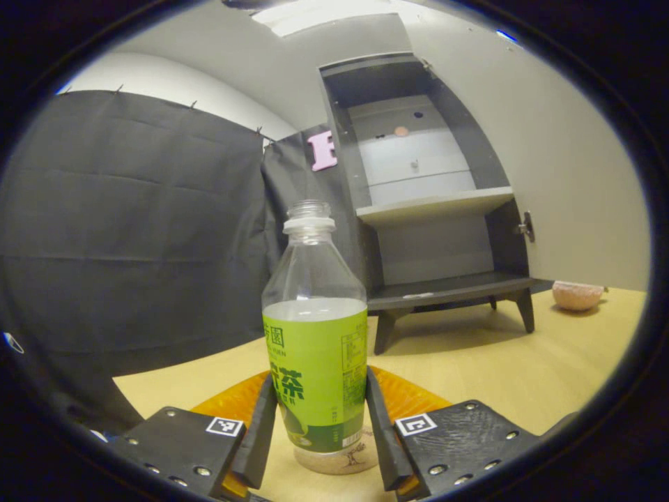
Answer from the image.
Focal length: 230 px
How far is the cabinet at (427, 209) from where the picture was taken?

17.4 in.

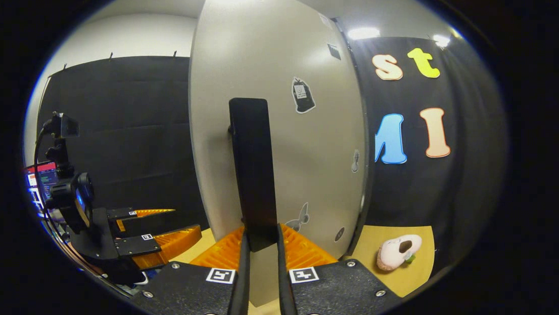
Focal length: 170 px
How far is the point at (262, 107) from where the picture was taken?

4.0 in.

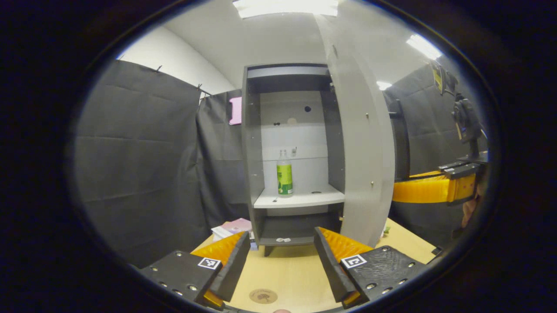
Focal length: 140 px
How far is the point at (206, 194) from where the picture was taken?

44.1 in.

